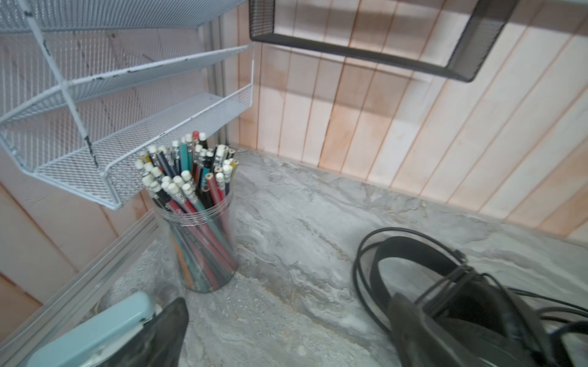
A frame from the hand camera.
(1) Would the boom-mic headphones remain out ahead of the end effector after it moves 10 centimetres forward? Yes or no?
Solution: no
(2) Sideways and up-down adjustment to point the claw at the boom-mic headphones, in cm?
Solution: 19.1 centimetres to the right, then 12.2 centimetres down
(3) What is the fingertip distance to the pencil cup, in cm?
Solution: 16.2 centimetres
